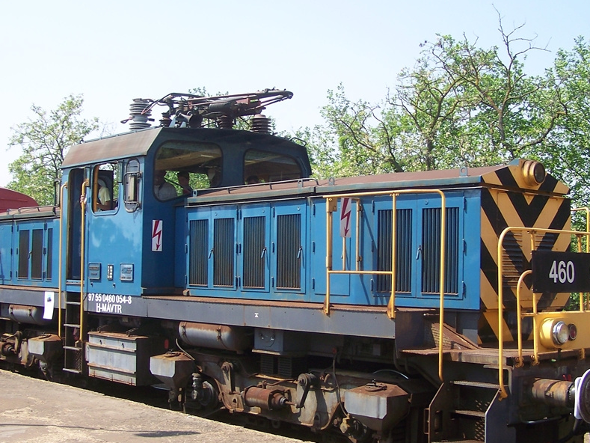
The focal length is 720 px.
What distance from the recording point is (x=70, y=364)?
1109 cm

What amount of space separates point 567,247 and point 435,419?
105 inches

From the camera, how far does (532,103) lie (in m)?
20.2

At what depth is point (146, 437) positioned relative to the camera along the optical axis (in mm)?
7159

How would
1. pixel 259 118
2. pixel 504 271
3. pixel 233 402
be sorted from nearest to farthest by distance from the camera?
pixel 504 271 → pixel 233 402 → pixel 259 118

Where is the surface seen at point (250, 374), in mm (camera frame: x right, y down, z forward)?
(-525, 1792, 8404)

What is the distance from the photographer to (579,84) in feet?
61.5

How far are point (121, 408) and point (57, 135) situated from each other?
27.5m

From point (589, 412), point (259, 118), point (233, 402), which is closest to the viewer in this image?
point (589, 412)

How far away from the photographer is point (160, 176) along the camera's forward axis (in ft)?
31.4

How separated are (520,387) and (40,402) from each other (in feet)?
19.3

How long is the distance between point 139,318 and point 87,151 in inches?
105

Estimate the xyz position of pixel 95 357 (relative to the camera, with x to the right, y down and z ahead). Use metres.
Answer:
(-2.86, 1.94, 10.31)

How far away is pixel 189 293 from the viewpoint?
31.0 feet

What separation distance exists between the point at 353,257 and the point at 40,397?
4.67m

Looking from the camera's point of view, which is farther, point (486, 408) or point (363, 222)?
point (363, 222)

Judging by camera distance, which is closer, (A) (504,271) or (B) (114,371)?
(A) (504,271)

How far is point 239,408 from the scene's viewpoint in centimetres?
841

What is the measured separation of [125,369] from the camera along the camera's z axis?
969cm

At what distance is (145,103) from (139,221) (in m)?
1.96

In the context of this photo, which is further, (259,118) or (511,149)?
(511,149)

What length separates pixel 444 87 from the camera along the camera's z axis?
20.8 meters

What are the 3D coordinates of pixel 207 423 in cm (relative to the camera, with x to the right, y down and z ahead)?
(-96, 222, 786)
